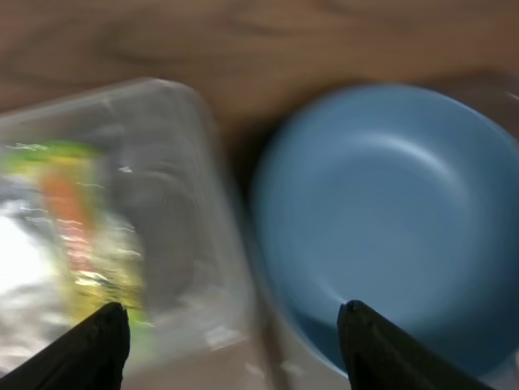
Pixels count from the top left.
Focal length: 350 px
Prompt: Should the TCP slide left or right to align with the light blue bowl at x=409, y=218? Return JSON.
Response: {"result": "right"}

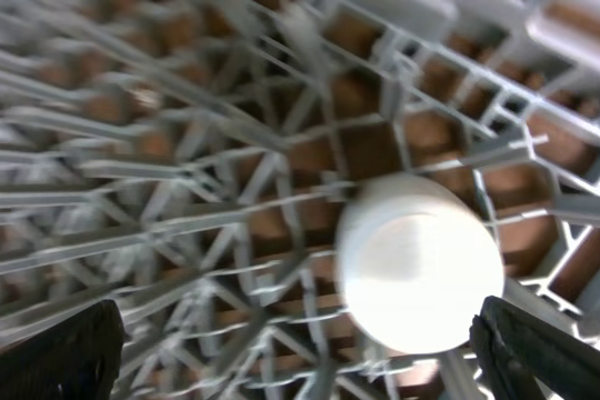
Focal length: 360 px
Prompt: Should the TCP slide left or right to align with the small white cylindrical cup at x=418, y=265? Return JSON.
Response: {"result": "right"}

